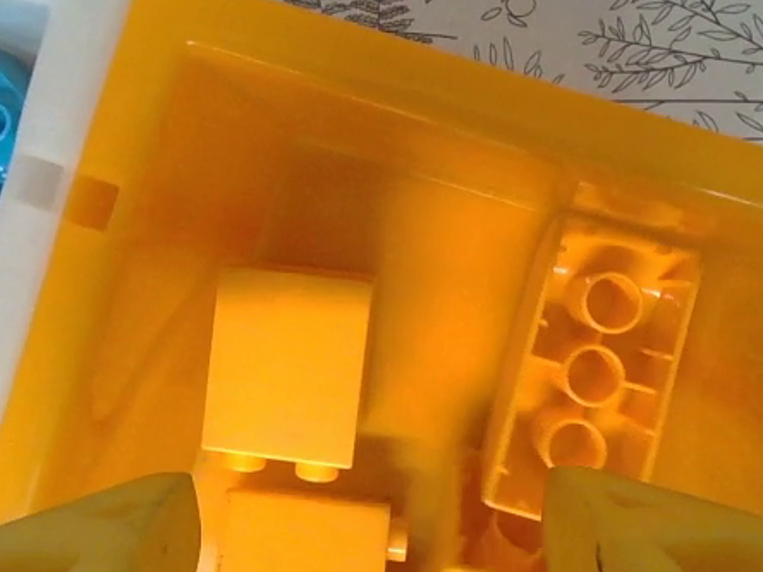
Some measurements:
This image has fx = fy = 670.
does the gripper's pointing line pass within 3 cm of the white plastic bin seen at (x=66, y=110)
no
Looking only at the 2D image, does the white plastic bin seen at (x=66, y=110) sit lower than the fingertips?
no
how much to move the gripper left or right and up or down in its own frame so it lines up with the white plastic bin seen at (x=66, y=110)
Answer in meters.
0.043 left and 0.049 up
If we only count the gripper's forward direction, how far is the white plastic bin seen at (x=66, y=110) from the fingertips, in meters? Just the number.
0.025
